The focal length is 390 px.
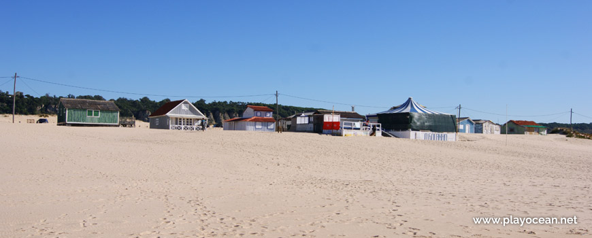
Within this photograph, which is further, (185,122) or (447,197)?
(185,122)

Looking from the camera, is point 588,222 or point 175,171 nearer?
point 588,222

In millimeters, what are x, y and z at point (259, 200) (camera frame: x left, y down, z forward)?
(778, 1753, 8367)

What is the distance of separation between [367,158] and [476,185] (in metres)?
6.72

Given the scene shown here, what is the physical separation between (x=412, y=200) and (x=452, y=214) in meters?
1.40

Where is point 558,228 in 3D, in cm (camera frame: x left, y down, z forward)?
(-413, 171, 614)

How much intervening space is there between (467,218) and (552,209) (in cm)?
207

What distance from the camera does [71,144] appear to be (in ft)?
57.9

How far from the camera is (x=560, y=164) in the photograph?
18.6m

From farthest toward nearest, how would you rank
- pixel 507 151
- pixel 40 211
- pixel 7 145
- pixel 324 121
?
pixel 324 121 > pixel 507 151 > pixel 7 145 > pixel 40 211

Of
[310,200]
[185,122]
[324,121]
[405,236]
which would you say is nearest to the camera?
[405,236]

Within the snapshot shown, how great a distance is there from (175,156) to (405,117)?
21497 millimetres

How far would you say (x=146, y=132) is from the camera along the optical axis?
27.6 metres

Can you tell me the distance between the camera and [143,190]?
9242mm

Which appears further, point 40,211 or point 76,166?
point 76,166

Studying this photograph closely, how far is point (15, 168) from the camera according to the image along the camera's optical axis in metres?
11.4

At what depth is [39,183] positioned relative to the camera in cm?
940

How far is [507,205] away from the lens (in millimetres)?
8055

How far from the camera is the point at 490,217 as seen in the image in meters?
6.96

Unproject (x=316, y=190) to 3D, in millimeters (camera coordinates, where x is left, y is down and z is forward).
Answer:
(-520, 1800, 9812)

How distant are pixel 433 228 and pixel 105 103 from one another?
39.8m

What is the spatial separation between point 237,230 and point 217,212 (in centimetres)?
136

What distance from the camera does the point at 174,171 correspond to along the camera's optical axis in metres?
12.5
